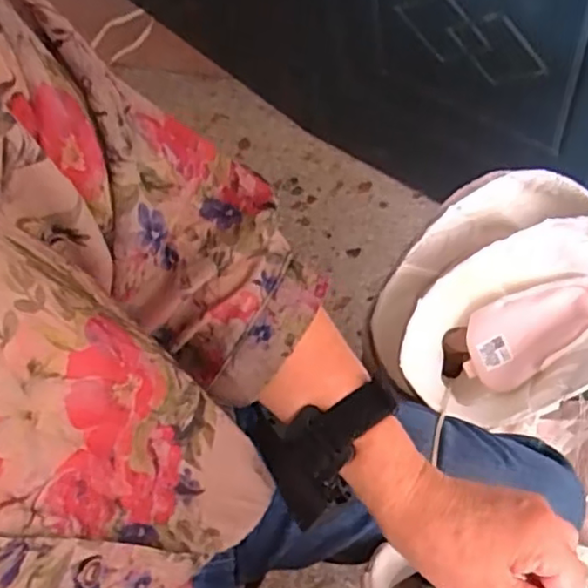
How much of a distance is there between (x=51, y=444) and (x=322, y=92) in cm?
97.9

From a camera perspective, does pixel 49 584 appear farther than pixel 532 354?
No

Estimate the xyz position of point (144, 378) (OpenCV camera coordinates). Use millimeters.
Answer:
(-59, 34, 262)

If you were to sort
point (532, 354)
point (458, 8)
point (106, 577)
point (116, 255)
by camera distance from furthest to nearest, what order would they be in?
1. point (458, 8)
2. point (532, 354)
3. point (116, 255)
4. point (106, 577)

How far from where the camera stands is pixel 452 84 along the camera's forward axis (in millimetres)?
856

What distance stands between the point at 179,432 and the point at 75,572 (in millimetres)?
72

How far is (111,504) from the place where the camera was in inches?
10.72

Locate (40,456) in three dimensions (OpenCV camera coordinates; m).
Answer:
(-0.088, 0.057, 0.231)

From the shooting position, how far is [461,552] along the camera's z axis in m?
0.29

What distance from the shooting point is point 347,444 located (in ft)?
1.03

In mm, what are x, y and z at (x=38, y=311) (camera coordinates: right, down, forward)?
(-82, 6, 219)

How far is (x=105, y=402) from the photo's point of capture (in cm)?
25.2

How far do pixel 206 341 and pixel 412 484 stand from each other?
130mm

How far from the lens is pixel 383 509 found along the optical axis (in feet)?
1.00

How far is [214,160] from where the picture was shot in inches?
13.24

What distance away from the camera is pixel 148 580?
0.928ft

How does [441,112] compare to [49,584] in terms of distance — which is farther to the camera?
[441,112]

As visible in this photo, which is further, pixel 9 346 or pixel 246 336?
pixel 246 336

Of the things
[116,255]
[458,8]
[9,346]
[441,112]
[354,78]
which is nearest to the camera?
[9,346]

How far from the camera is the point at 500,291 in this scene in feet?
1.82

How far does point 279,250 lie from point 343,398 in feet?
0.28

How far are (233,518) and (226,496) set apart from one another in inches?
0.48

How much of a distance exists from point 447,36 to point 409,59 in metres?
0.10
